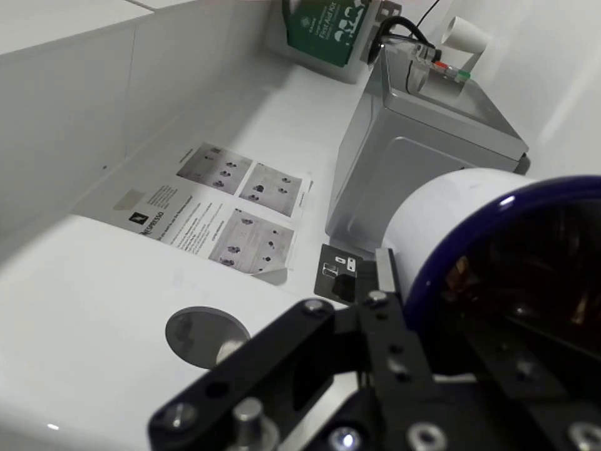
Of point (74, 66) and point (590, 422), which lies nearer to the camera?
Point (590, 422)

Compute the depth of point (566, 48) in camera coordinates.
700 millimeters

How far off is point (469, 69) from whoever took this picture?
1142 millimeters

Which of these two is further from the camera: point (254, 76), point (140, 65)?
Point (254, 76)

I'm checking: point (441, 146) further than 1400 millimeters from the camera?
No

